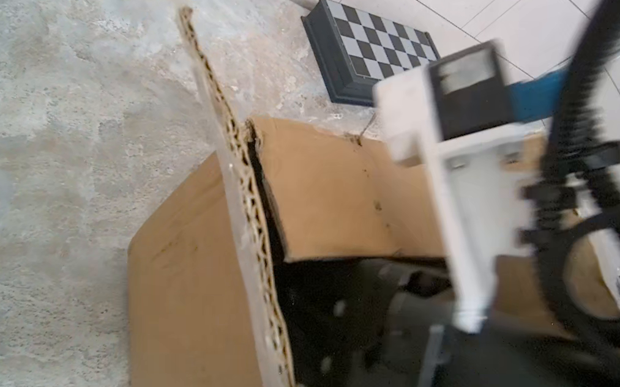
### Tell me the distance from the viewpoint to pixel (69,143).
28.2 cm

### What's the distance from my viewpoint to pixel (93,93)?
30.9 cm

### Let me know the depth of pixel (395,368).
12.1 cm

### Depth reading at pixel (46,103)?
28.2 cm

### Checking: how far is pixel (18,386) from my camera right now?
21.5 cm

### Does pixel (153,126) or pixel (63,383) sit farther from the camera?
pixel (153,126)

